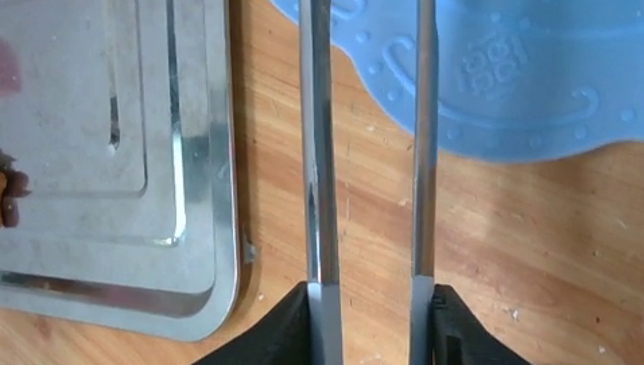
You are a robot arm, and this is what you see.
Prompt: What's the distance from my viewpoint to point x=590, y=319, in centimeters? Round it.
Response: 17 centimeters

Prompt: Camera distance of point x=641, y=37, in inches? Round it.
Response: 6 inches

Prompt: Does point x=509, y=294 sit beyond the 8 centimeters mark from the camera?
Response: yep

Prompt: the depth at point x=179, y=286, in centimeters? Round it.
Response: 28 centimeters

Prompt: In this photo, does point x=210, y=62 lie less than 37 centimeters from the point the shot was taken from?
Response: yep

